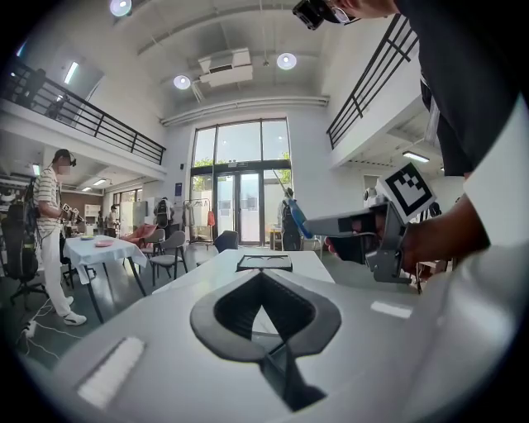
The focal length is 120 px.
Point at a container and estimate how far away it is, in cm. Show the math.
Pixel: (264, 263)
Opposite edges: (238, 262), (292, 262)
Size in pixels = 292 - 238 = 54 px
Actual size ~ 25.5 cm
Distance = focal length * actual size / size in pixels = 120 * 25.5 / 54 = 56.7 cm
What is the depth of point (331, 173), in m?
3.65
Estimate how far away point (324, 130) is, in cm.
369.4
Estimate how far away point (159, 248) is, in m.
1.60
